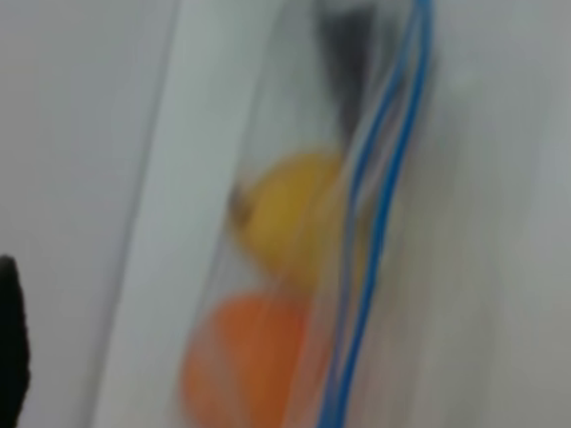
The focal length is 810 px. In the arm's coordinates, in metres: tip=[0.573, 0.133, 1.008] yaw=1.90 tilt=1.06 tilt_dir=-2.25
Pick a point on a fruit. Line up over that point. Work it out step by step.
Fruit: at (232, 401)
Spot straight below the gripper: right of the picture
Gap right in the picture ≈ -0.264 m
Gap up in the picture ≈ 0.018 m
Picture right, in the arm's axes = (cos(yaw), sin(yaw)) = (cos(1.90), sin(1.90)) = (-0.323, 0.946)
Picture up, in the arm's axes = (-sin(yaw), cos(yaw)) = (-0.946, -0.323)
Move = gap right * picture right + gap up * picture up = -0.264 * (-0.323, 0.946) + 0.018 * (-0.946, -0.323) = (0.068, -0.256) m
New position = tip + move = (0.573, 0.133) + (0.068, -0.256) = (0.641, -0.123) m
Distance to move = sqrt(0.068^2 + (-0.256)^2) = 0.265 m
Lined up to begin with (within 0.02 m)? 0.265 >= 0.02, so no
